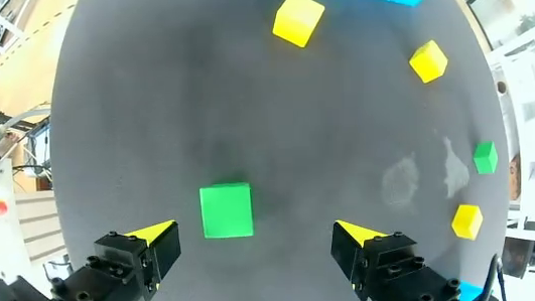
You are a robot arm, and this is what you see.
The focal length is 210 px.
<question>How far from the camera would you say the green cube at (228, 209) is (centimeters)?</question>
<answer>Depth: 11.5 cm.</answer>
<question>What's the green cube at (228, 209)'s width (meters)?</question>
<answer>Around 0.029 m, I'd say.</answer>
